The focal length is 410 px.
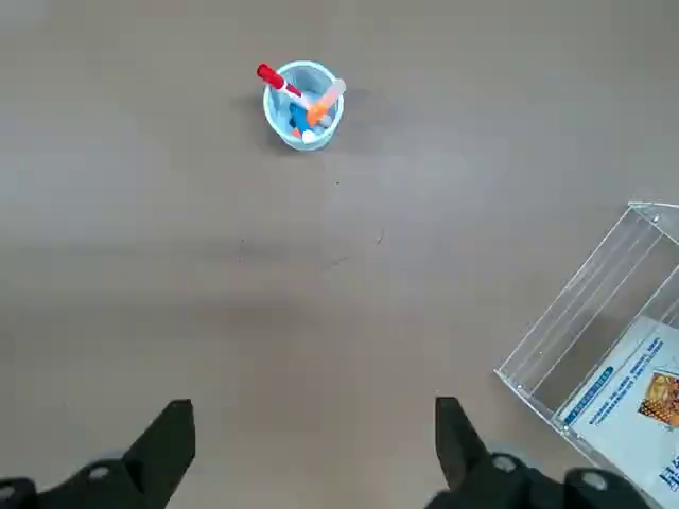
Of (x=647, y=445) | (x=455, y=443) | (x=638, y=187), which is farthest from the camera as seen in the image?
(x=638, y=187)

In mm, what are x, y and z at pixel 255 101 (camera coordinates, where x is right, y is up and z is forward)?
(-117, 211, 557)

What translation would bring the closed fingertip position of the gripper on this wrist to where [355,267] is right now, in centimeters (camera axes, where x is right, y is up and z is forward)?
(3.0, 3.8, 43.3)

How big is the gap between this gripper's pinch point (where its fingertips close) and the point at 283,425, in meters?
0.508

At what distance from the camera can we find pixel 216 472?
62.3 cm

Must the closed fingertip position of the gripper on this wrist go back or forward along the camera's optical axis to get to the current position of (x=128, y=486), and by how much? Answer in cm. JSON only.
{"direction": "back", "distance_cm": 5.3}

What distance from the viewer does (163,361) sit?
599 millimetres

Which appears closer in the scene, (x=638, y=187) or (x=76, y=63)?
(x=76, y=63)

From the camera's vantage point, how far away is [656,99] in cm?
56.8

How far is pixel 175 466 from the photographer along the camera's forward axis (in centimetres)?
12.7

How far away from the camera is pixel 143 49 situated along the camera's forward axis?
0.545 m

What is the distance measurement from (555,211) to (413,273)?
0.727 ft

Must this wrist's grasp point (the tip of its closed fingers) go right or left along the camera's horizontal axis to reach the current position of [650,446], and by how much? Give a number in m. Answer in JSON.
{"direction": "right", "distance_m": 0.337}

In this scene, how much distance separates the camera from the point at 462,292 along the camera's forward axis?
1.957 feet

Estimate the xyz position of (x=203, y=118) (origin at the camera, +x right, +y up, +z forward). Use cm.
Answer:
(-18.8, 18.9, 55.8)

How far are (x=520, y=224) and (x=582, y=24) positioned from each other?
28.0cm

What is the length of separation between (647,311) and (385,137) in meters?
0.462

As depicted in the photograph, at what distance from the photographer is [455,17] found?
549 mm

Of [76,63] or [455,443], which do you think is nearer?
[455,443]

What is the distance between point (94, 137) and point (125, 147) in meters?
0.044

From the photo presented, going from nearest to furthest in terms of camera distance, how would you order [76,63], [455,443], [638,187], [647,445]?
[455,443], [647,445], [76,63], [638,187]

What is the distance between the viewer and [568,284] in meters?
0.597

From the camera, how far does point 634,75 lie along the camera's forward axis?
1.849 ft

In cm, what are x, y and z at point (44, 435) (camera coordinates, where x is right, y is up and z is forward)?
(-44.3, -26.8, 60.9)

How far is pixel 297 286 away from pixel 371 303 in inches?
4.32

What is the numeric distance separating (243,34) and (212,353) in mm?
446

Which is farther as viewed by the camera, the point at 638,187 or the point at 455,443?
the point at 638,187
